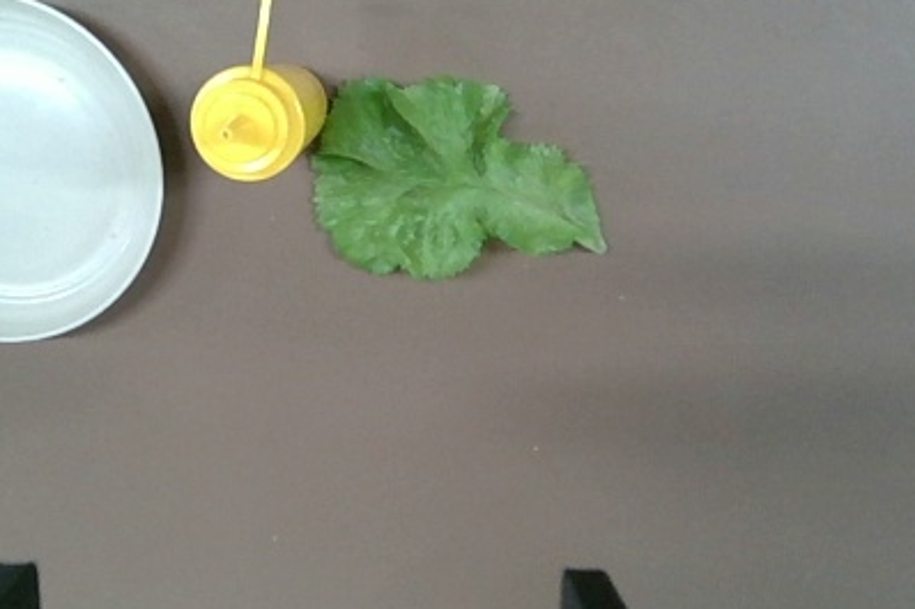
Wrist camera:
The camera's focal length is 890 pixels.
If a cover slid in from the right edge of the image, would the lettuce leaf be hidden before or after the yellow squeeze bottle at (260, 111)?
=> before
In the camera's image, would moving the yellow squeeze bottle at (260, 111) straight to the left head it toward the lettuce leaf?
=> no
